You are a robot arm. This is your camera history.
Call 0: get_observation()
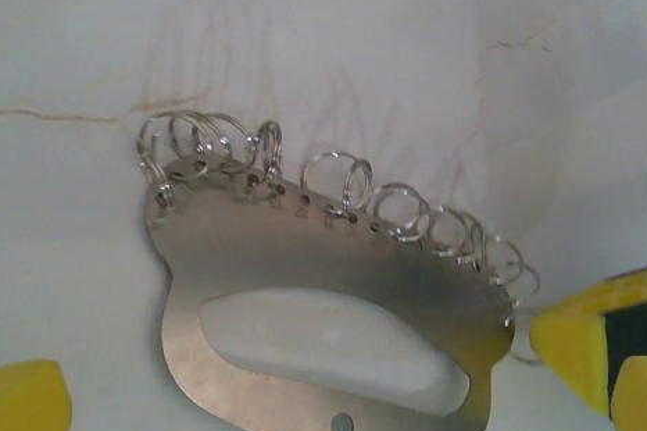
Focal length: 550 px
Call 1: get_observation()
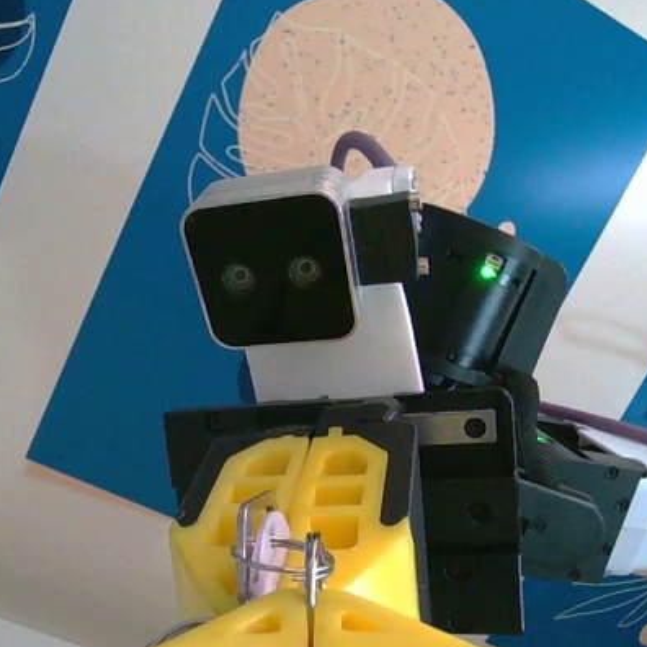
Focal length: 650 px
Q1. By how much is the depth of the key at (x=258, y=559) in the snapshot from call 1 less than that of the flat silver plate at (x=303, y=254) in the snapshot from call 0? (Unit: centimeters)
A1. 8.0

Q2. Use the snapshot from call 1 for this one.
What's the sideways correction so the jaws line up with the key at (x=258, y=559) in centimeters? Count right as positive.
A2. -0.9

